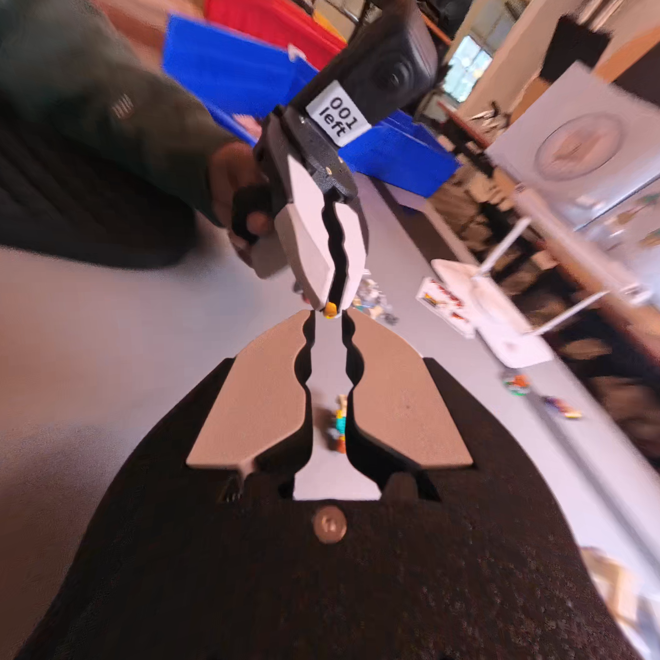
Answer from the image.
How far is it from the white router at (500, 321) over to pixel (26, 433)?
0.548 meters
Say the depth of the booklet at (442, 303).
0.425 meters
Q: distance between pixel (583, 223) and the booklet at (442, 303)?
0.187 meters
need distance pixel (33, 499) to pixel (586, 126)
0.614 meters
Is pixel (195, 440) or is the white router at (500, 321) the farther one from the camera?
the white router at (500, 321)
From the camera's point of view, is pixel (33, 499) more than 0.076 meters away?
yes
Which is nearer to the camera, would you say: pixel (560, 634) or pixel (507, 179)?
pixel (560, 634)
